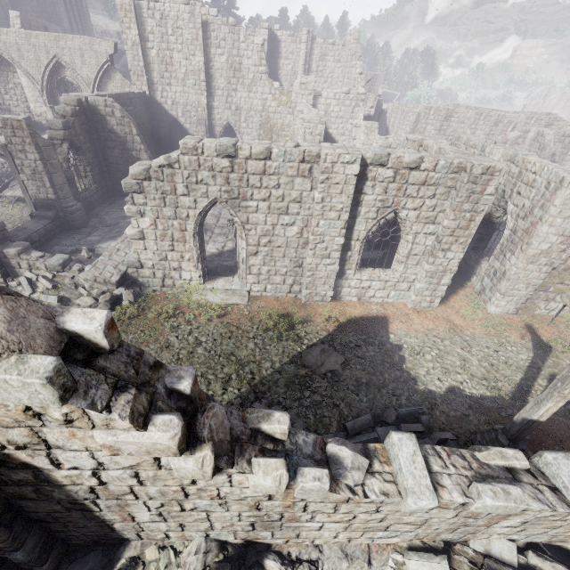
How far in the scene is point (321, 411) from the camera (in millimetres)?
8602

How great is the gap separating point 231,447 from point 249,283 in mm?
9863

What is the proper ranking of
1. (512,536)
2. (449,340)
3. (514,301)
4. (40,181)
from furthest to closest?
1. (40,181)
2. (514,301)
3. (449,340)
4. (512,536)

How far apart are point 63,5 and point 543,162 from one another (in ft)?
187

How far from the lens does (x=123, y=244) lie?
13.2m

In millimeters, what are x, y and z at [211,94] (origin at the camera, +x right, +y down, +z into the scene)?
(-6514, -16857, 25266)

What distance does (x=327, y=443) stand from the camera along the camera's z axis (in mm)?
3965

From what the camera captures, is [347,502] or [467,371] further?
[467,371]

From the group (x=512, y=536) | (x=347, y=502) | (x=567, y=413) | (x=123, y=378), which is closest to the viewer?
(x=123, y=378)

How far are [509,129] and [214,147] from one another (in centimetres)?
3310

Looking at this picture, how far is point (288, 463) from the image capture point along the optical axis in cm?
341

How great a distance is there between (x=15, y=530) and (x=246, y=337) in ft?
25.1

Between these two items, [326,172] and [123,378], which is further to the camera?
[326,172]

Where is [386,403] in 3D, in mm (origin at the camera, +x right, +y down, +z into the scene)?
(3220, 3727, 9000)

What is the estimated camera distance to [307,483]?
3.23 metres

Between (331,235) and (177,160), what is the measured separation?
6093 mm

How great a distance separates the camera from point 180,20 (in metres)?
22.3

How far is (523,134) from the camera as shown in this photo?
25500 millimetres

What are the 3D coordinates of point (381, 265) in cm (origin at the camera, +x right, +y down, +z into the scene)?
(523, -104, 1544)

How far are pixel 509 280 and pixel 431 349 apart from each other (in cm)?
493

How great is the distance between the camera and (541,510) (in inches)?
141

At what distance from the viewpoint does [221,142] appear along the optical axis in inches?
371

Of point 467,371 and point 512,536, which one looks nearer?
point 512,536
